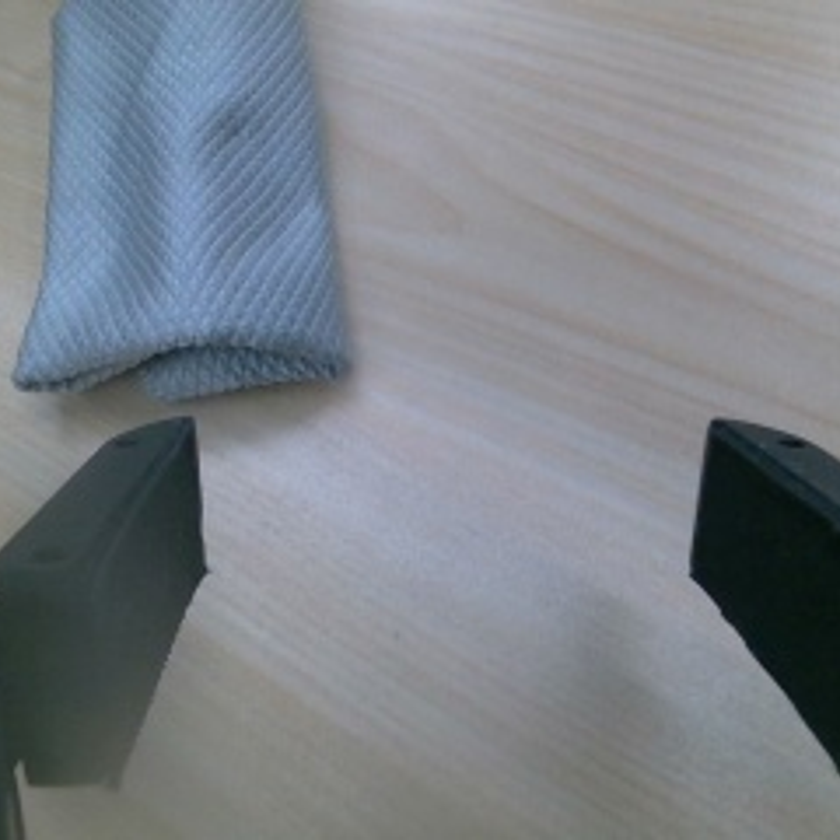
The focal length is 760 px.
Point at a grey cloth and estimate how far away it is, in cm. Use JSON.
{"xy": [190, 285], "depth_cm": 14.6}
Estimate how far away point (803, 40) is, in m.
0.197
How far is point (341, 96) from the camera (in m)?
0.199
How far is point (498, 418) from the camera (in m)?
0.154
